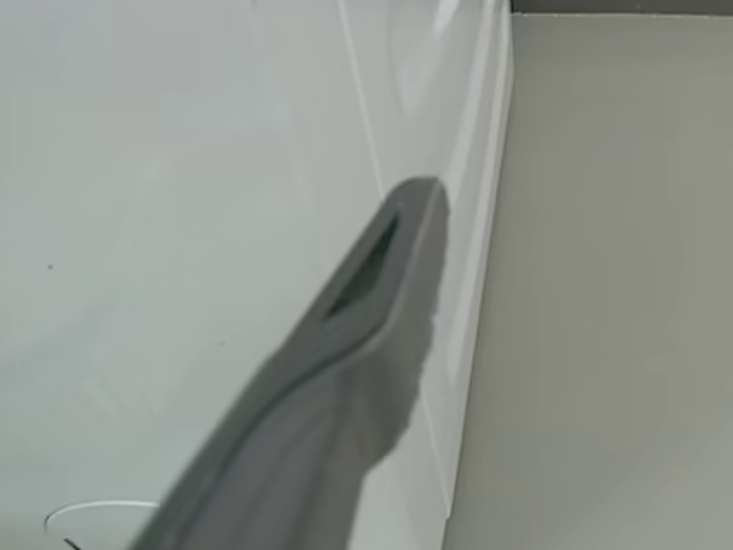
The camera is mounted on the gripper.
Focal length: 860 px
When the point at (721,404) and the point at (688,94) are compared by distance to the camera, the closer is the point at (721,404).
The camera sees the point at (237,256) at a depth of 10.8 inches.
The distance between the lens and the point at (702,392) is 21.6 inches.
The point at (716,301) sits 23.3 inches from the camera.
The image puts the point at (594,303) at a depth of 24.1 inches.
